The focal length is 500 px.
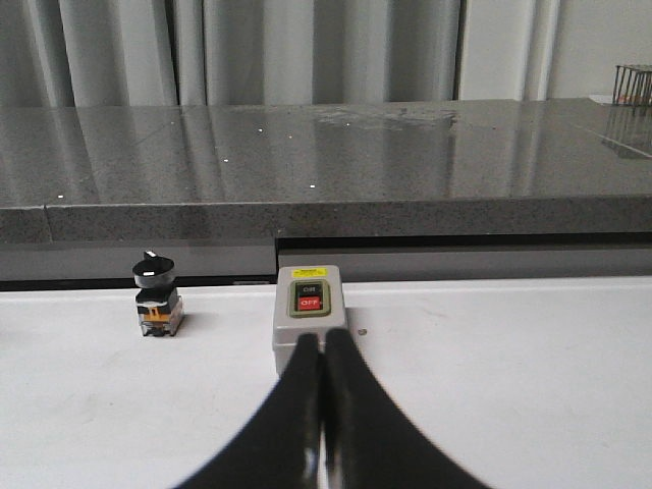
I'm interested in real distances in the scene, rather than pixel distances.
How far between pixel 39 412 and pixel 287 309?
195 mm

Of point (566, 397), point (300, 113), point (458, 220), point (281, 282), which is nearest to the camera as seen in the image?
point (566, 397)

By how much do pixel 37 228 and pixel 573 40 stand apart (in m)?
1.022

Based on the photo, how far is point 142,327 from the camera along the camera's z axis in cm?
44.9

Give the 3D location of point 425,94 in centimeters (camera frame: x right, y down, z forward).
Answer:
(22.2, -30.0, 108.9)

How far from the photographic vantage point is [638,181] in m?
0.532

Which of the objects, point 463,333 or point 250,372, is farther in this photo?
point 463,333

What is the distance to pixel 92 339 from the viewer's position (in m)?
0.451

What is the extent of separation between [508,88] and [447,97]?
125 mm

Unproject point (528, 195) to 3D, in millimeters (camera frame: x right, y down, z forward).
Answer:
(204, -37, 500)

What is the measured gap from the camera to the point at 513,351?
0.423m

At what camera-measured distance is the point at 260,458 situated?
6.6 centimetres

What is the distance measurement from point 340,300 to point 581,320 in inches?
9.04

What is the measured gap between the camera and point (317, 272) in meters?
0.450

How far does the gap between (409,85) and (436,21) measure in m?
0.132

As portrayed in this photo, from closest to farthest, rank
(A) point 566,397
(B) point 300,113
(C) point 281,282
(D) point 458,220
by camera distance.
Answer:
1. (A) point 566,397
2. (C) point 281,282
3. (D) point 458,220
4. (B) point 300,113

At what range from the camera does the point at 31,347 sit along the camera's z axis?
0.441 m

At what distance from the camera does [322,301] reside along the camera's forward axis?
40.6 centimetres

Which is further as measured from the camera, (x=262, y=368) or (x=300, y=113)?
(x=300, y=113)

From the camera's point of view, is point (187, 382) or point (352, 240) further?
point (352, 240)

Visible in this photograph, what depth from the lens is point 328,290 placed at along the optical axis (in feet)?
1.380

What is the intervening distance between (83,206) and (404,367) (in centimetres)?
34.0

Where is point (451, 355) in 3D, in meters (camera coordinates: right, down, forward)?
(0.108, 0.102, 0.421)
